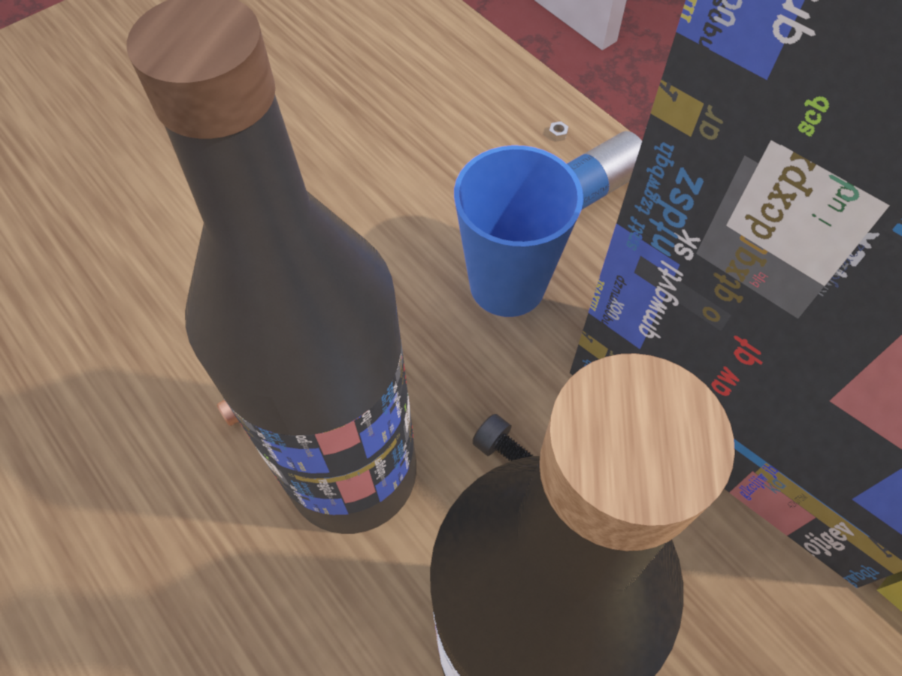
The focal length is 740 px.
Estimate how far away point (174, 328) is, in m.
0.48
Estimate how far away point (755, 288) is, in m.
0.30
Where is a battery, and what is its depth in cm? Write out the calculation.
Position in the image: (606, 166)
Edge pixels: (595, 147), (618, 187)
Size in pixels = sqrt((618 - 595)^2 + (187 - 147)^2) = 46 px
True size: about 3.1 cm
Distance from the camera = focal length * true size / size in pixels = 740 * 3.1 / 46 = 49.9 cm
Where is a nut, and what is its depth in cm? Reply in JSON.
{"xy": [559, 128], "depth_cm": 55.8}
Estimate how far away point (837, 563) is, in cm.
39.5
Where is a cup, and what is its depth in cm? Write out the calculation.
Position in the image: (516, 212)
Edge pixels: (473, 297), (539, 148)
Size in pixels = sqrt((539 - 473)^2 + (297 - 148)^2) = 163 px
True size: about 10.1 cm
Distance from the camera = focal length * true size / size in pixels = 740 * 10.1 / 163 = 45.9 cm
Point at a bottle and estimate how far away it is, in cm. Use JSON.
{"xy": [279, 276], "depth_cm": 22.3}
